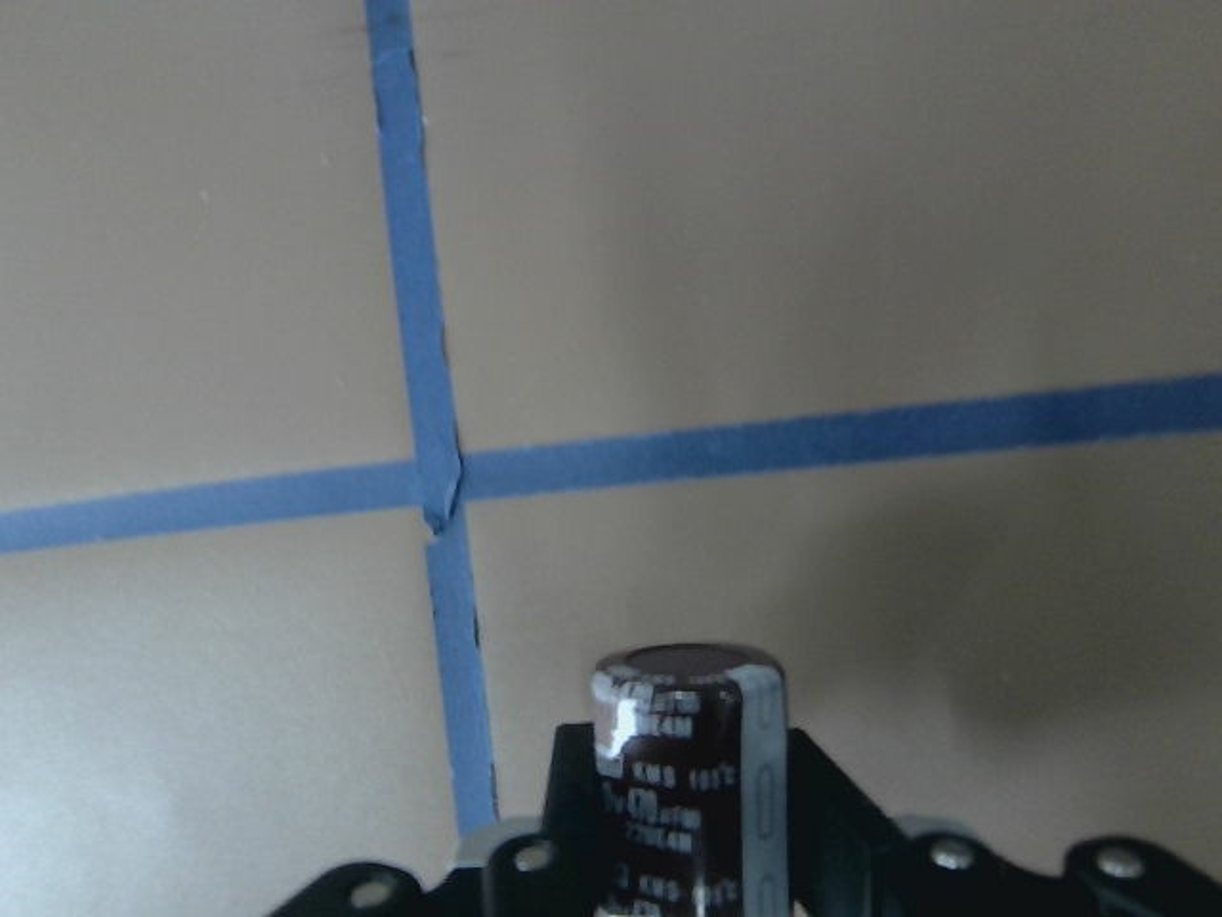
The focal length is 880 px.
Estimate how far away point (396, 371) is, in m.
0.185
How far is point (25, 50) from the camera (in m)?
0.202
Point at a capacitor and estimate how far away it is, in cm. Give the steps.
Location: (690, 715)
Edges: (600, 782), (785, 779)
Span in pixels = √((785 − 600)² + (782 − 779)²) = 185 px
Physical span ≈ 2.8 cm
Distance = focal length × physical span / span in pixels = 880 × 2.8 / 185 = 13.3 cm
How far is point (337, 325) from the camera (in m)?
0.188
